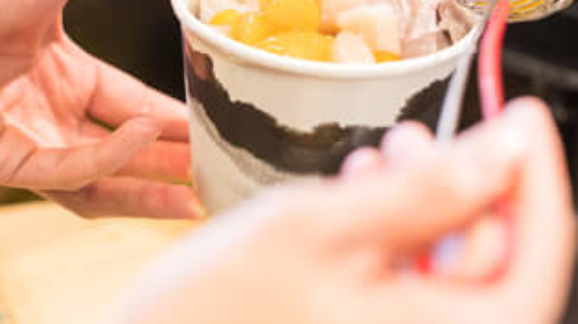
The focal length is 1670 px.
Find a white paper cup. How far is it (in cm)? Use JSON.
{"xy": [289, 104], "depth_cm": 56.3}
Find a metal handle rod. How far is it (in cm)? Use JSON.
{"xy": [464, 65], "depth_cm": 55.1}
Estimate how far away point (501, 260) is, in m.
0.44
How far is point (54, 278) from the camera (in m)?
0.76
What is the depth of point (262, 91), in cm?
56.5
